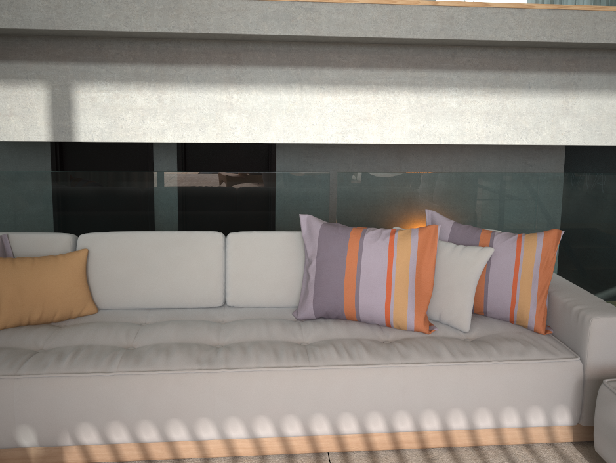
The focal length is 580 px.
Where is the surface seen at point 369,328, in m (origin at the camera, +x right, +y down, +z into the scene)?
(0.28, 0.44, 2.71)

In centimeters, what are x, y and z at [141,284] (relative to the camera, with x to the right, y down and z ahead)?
(-83, 26, 292)

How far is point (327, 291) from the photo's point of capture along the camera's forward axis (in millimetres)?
2754

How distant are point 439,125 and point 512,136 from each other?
455 millimetres

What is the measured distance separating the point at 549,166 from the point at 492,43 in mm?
2420

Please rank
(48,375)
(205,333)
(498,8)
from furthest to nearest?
(498,8) → (205,333) → (48,375)

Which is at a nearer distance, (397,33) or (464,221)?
(397,33)

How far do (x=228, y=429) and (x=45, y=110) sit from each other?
6.62 feet

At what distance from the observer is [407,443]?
2461 mm

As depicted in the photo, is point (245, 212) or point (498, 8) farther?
point (245, 212)

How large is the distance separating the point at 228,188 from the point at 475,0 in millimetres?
1915

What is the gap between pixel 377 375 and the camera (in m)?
2.35

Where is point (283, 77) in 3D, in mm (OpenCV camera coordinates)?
(-139, -877, 3244)

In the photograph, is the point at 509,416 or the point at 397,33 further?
the point at 397,33

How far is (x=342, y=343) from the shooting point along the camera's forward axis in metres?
2.53

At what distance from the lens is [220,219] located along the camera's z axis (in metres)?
3.89

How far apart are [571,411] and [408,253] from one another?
926mm

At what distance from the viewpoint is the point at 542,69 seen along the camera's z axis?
3.36 meters

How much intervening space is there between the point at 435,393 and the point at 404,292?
47 cm

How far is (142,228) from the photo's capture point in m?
3.86

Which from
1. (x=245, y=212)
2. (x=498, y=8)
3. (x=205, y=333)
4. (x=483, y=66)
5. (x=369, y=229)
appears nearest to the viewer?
(x=205, y=333)

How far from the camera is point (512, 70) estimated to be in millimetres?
3351

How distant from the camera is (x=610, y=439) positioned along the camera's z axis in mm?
2174
